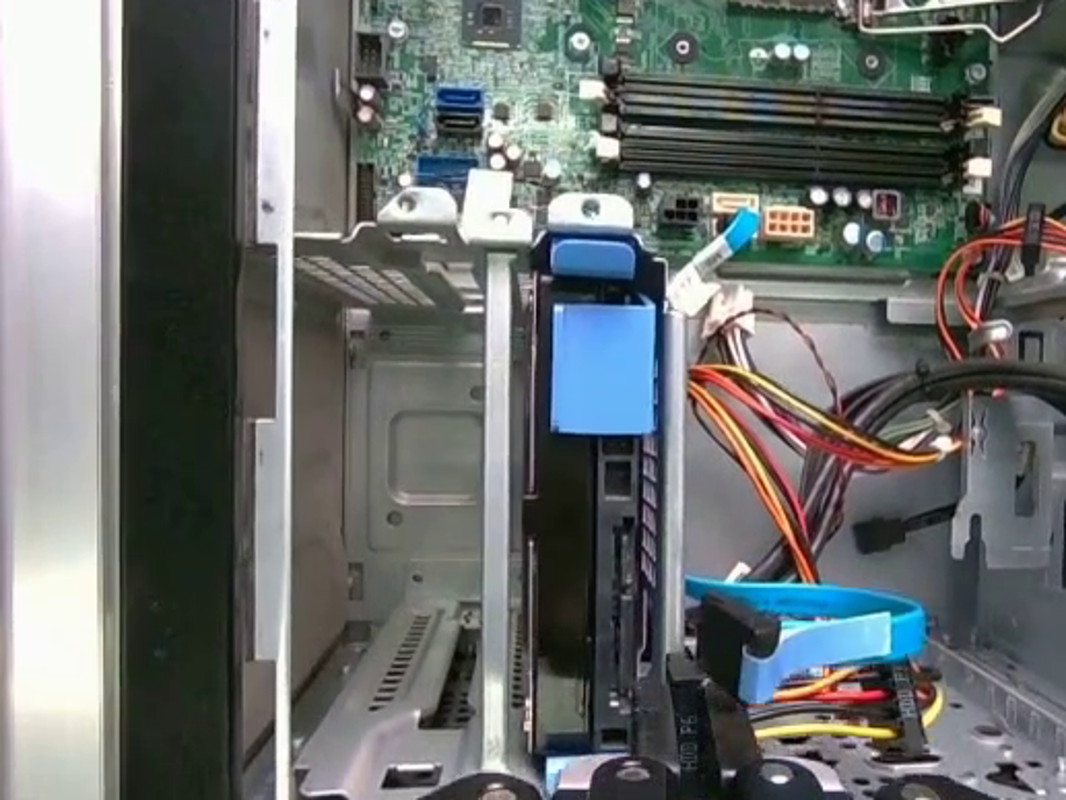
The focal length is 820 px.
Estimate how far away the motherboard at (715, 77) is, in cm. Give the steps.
True span ≈ 24.1 cm
Opposite edges: (355, 65), (988, 87)
Span in the image = √((988 - 355)² + (87 - 65)²) = 633 px
Depth = focal length · true span / span in the image = 820 · 24.1 / 633 = 31.2 cm
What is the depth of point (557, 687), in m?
0.17
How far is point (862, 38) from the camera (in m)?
0.32
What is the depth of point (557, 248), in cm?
15.9
